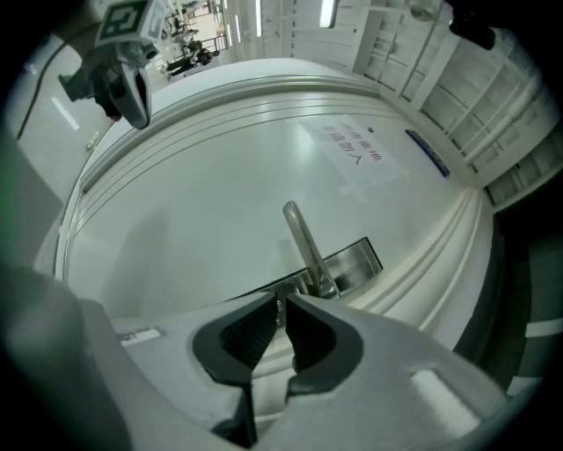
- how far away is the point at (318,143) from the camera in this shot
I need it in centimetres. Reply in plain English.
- 32 cm.
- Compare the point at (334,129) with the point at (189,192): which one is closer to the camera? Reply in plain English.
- It looks like the point at (189,192) is nearer.
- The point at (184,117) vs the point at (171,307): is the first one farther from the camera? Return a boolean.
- true
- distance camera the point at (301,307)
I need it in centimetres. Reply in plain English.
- The point at (301,307) sits about 8 cm away.
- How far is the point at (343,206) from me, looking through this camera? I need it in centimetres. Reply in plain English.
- Around 25 cm.
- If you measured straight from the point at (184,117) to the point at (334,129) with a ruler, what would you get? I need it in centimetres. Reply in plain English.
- Estimated: 63 cm.
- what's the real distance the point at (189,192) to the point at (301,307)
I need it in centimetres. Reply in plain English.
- It comes to 32 cm.
